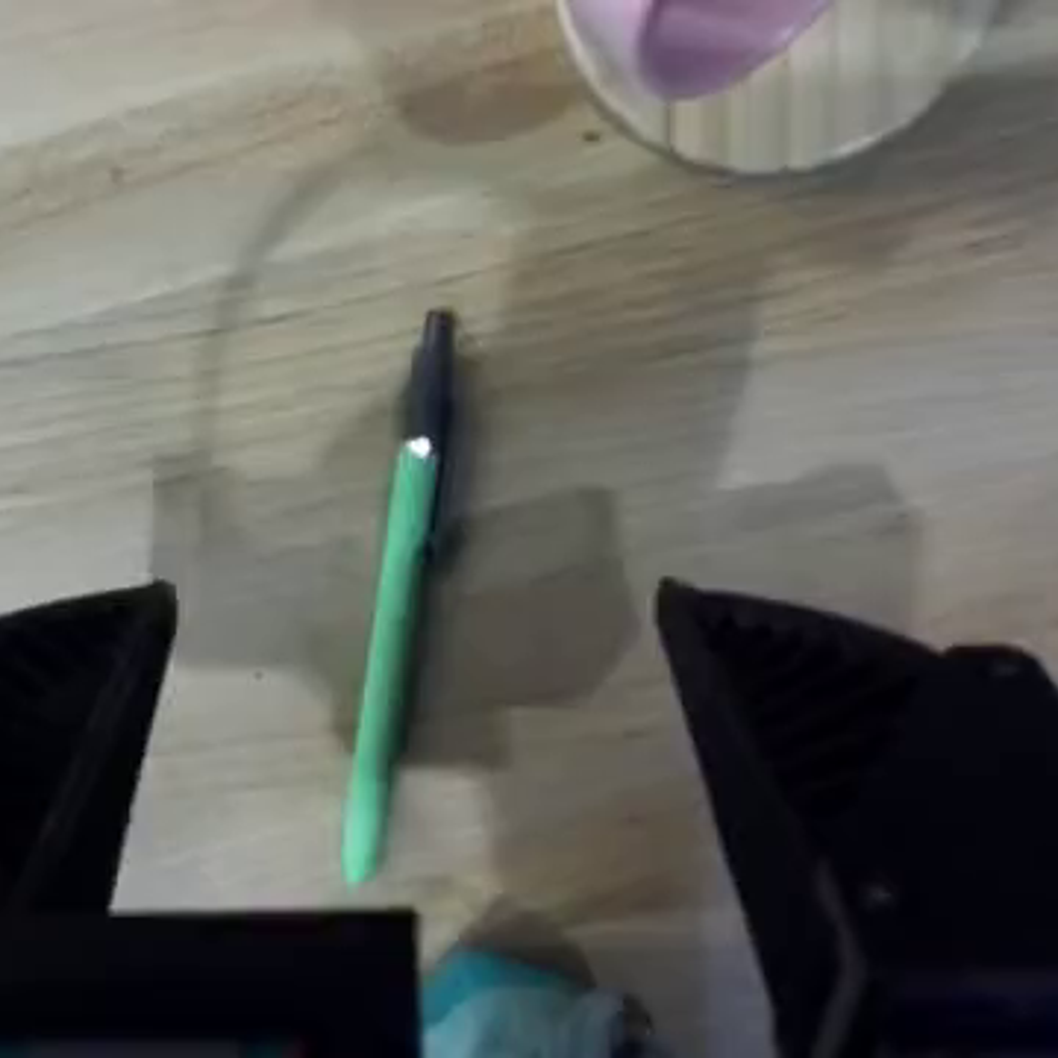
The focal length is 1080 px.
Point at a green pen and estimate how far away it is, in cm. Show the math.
Pixel: (430, 380)
Opposite edges: (358, 884), (440, 311)
Apparent span = √((440 - 358)² + (884 - 311)²) = 579 px
True span ≈ 14.8 cm
Distance = focal length · true span / apparent span = 1080 · 14.8 / 579 = 27.6 cm
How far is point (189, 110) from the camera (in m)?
0.268
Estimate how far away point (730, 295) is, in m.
0.258
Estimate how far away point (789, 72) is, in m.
0.244
